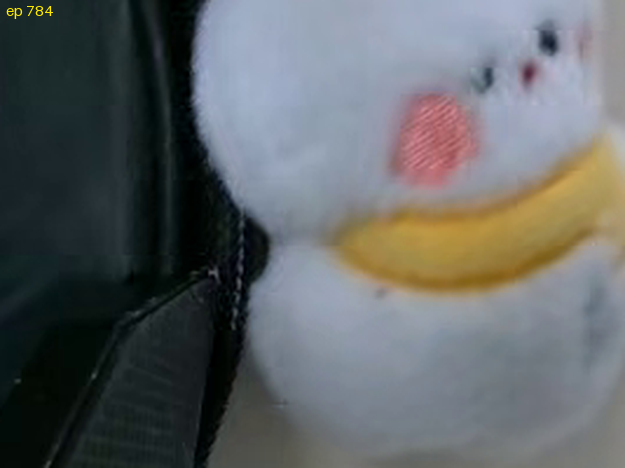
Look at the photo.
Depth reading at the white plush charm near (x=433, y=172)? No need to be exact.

89 mm

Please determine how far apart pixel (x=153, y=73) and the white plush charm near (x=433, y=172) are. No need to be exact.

37 mm

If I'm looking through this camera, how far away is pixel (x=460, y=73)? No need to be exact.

88 mm

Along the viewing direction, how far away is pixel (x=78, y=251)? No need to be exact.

104 mm

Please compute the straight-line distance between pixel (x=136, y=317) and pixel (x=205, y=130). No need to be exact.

23 mm

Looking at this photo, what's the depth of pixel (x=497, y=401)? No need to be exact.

99 mm

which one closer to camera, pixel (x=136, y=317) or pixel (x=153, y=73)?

pixel (x=136, y=317)

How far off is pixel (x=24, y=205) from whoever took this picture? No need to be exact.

105 mm

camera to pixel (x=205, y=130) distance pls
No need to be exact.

98 mm

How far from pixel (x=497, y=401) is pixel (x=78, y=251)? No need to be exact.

48 mm

